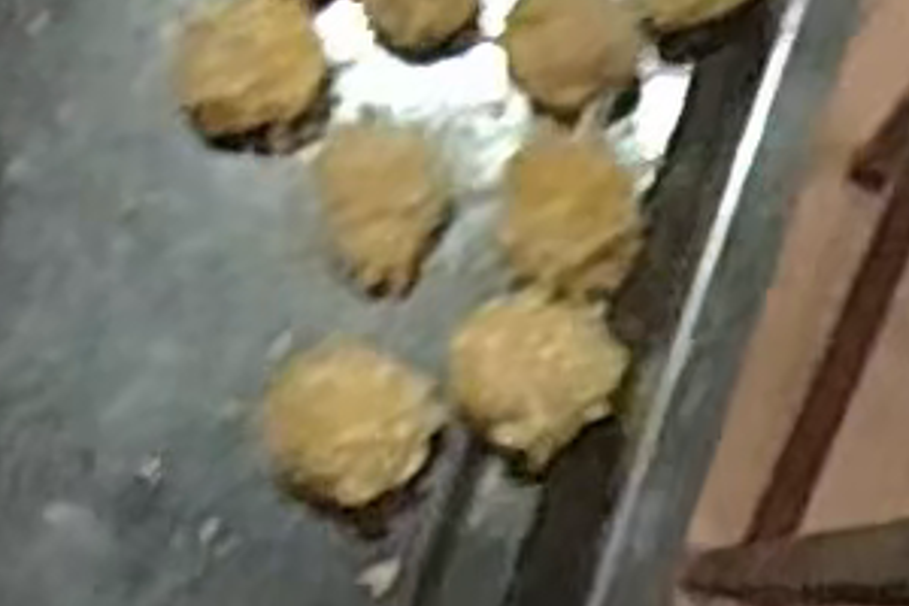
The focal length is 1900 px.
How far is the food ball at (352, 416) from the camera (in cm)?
42.1
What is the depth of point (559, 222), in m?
0.42
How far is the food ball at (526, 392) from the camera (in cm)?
42.7
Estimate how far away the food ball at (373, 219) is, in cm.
43.9
